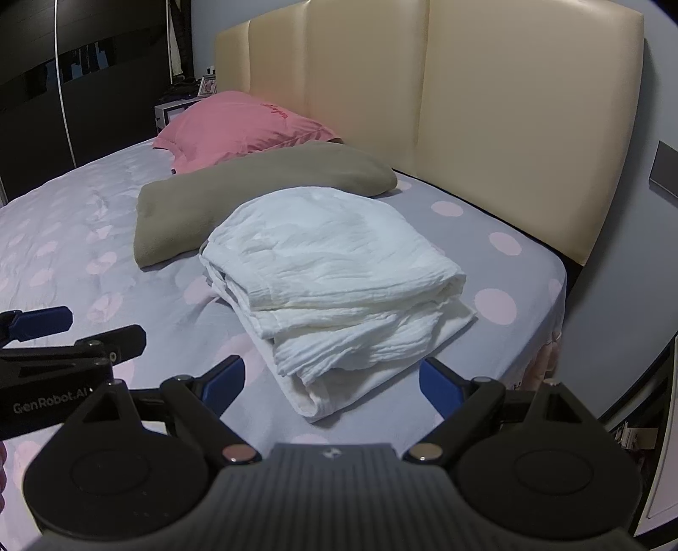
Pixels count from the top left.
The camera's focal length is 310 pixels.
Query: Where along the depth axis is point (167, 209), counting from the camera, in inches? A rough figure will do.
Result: 20 inches
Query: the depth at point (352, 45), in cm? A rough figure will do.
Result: 67 centimeters
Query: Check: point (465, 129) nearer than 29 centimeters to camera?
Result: No
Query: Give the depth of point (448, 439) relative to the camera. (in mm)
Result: 61 millimeters
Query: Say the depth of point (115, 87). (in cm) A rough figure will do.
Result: 152 centimeters
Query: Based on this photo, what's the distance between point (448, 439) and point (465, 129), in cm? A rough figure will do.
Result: 71 centimeters
